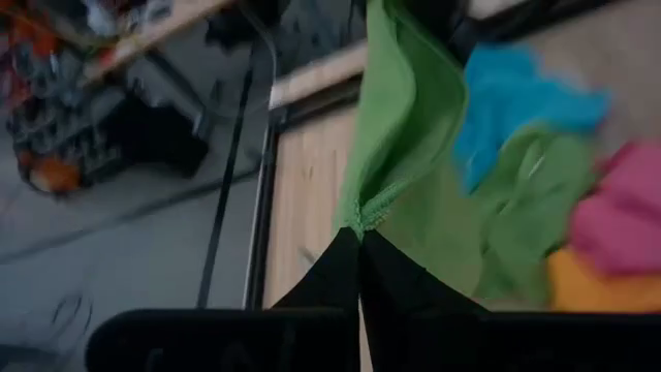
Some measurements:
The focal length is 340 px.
Prompt: I'm trying to figure out if the spot at (512,71) or the spot at (81,86) is closer to the camera. Which?
Response: spot at (512,71)

Prompt: Tell me how far into the scene the spot at (578,90) sits, measured from the camera. Report lengths in cm. No need to be exact.
Response: 46

Prompt: The spot at (79,67) is how far from the camera? Report lengths in cm. No need to be exact.
Response: 227

Prompt: How much distance lies between the spot at (584,95) and the spot at (123,228), point to point? Report lengths in cm. No need to be exact.
Response: 289

Prompt: How far does the spot at (584,95) lie from the point of view of this shot? Report lengths in cm. No need to be exact.
Response: 43

